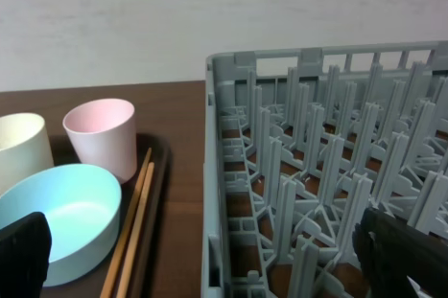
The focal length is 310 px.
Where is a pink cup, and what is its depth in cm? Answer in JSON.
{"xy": [99, 122], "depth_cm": 37.6}
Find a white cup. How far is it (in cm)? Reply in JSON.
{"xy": [18, 159], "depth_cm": 30.9}
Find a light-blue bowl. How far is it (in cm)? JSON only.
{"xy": [73, 192], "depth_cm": 33.5}
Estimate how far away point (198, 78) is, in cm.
62.5
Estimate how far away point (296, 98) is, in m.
0.432
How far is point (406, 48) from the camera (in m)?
0.419
